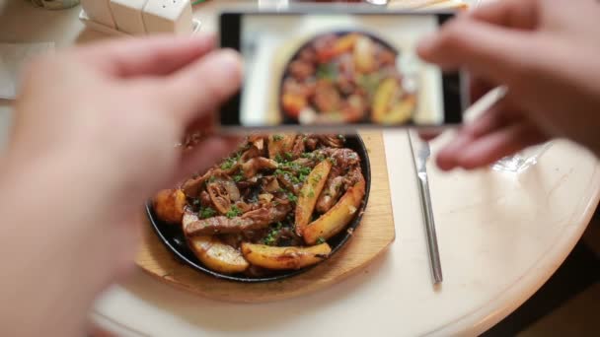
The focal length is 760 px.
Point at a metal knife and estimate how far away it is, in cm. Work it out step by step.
Pixel: (425, 201)
Edges: (415, 132), (437, 282)
Size in the image = √((437 - 415)² + (282 - 132)²) = 152 px
Real size ≈ 15.7 cm
Distance = focal length · real size / size in the image = 760 · 15.7 / 152 = 78.5 cm
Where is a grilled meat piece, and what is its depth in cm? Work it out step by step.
Pixel: (236, 222)
Edges: (184, 230), (290, 210)
Size in the image = √((290 - 184)² + (230 - 210)²) = 108 px
Real size ≈ 10.5 cm
Distance = focal length · real size / size in the image = 760 · 10.5 / 108 = 73.9 cm
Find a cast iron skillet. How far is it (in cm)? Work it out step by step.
Pixel: (193, 262)
Edges: (176, 256), (367, 195)
Size in the image = √((367 - 176)² + (256 - 195)²) = 201 px
Real size ≈ 19.4 cm
Distance = focal length · real size / size in the image = 760 · 19.4 / 201 = 73.4 cm
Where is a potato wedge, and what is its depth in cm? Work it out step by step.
Pixel: (284, 255)
Edges: (244, 255), (328, 255)
Size in the image = 328 - 244 = 84 px
Real size ≈ 7.8 cm
Distance = focal length · real size / size in the image = 760 · 7.8 / 84 = 70.6 cm
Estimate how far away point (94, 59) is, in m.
0.538
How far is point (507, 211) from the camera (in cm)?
76.3
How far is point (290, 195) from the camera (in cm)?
76.2
